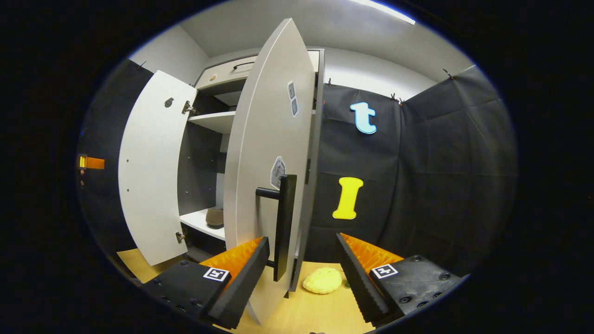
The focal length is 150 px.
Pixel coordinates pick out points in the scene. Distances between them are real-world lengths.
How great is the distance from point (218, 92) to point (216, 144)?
0.311 metres

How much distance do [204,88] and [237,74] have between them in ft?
0.587

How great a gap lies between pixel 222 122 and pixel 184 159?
0.238 m

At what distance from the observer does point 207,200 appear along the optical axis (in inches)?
25.11

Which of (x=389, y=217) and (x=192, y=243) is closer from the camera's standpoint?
(x=192, y=243)

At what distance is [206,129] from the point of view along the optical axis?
0.582 meters

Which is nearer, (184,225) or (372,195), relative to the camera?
(184,225)

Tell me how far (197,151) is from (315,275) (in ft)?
2.807

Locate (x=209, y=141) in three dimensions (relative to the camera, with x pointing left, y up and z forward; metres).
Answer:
(0.436, 0.163, 0.623)

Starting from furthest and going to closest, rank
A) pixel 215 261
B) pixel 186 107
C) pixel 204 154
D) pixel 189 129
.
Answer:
pixel 204 154, pixel 189 129, pixel 186 107, pixel 215 261

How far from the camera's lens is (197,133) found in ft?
1.742

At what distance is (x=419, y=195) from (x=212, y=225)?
1.055 metres

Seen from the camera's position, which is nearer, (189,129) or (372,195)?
(189,129)

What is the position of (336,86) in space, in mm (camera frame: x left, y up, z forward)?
(-276, 699, 900)

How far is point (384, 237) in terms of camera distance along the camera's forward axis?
0.786 m

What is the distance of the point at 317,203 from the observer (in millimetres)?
883

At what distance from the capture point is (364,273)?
66 mm

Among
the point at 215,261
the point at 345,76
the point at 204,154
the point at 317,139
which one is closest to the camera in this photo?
the point at 215,261

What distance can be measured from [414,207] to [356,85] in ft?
3.504

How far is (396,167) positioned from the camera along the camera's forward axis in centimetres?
83.0

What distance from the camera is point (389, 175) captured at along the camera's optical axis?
83.5cm

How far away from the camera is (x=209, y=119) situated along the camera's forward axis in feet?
1.506

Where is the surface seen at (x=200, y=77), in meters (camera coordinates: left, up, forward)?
(0.455, 0.495, 0.433)
